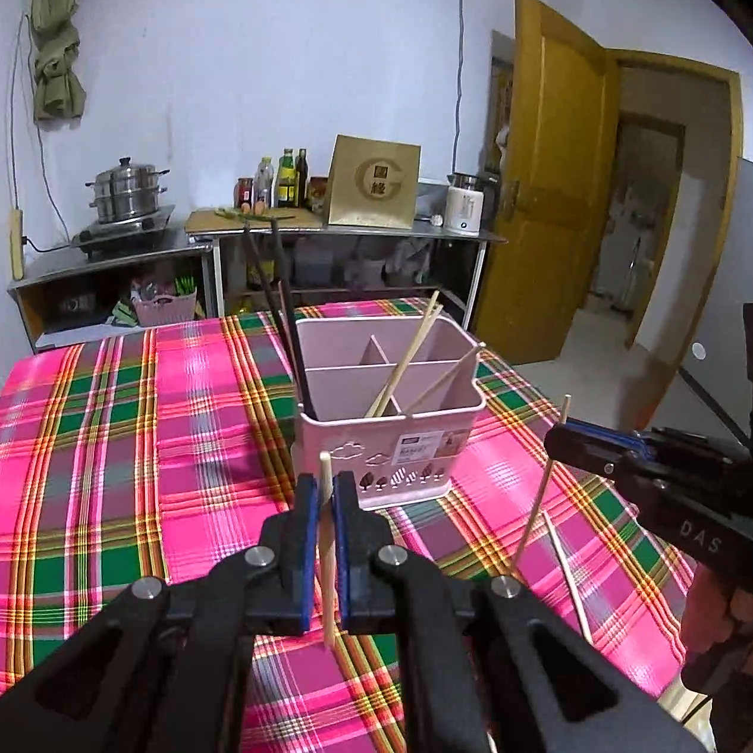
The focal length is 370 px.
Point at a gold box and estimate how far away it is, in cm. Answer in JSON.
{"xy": [373, 176], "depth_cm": 102.0}
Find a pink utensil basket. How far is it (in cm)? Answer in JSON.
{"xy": [399, 456], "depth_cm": 28.1}
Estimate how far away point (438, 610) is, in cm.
6.0
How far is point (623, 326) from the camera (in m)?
2.69
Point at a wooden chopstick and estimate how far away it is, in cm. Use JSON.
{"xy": [551, 529], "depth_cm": 28.6}
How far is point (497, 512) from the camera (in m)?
0.31
